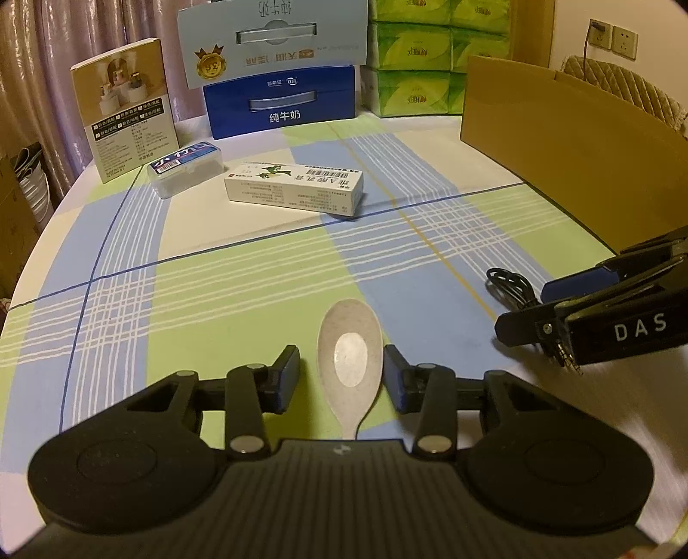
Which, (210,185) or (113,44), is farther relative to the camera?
(113,44)

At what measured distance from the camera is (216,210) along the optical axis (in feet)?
0.954

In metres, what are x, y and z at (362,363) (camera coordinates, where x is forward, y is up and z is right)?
(0.152, -0.044, 0.010)

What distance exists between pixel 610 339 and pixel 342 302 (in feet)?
0.417

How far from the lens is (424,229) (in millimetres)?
263

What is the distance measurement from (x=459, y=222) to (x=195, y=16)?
1.407 ft

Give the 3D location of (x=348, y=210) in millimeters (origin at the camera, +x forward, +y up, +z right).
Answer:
(269, 54, 6)

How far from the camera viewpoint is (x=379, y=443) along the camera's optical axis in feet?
0.202

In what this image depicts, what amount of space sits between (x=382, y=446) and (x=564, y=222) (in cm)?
31.9

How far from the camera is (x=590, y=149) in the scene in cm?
22.3

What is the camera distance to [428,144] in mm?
397

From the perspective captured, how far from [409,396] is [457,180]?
0.936 ft

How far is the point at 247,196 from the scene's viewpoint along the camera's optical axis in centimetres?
29.1

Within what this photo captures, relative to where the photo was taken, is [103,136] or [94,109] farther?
[103,136]

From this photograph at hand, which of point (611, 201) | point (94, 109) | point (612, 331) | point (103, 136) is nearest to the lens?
point (612, 331)

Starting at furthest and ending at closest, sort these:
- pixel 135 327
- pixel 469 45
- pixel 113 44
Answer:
1. pixel 113 44
2. pixel 469 45
3. pixel 135 327

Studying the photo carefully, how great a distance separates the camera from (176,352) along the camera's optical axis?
17.8cm

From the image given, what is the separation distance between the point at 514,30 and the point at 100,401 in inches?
43.85

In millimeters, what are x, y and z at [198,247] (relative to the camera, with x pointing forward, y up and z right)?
(253, 23, -121)

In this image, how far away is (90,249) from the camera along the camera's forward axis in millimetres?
257

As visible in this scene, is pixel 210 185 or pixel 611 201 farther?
pixel 210 185

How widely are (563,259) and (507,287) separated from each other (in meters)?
0.098

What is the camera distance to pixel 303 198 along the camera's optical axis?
0.274 meters
